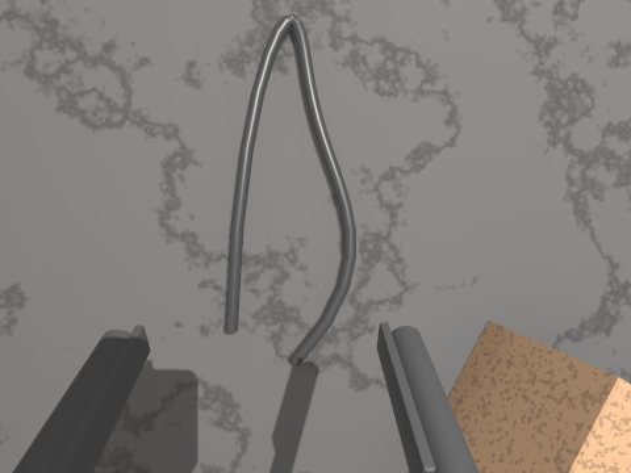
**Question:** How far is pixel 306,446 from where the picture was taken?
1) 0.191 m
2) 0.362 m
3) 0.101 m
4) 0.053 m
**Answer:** 1

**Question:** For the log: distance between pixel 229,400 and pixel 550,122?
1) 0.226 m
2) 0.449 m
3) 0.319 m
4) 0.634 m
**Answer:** 1

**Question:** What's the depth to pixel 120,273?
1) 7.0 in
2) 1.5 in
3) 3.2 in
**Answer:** 1

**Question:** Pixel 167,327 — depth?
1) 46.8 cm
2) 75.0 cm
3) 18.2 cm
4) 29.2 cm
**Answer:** 3

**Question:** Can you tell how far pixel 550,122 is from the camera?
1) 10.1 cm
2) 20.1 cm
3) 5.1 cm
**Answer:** 2

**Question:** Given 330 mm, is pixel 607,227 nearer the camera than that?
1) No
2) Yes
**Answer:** 2

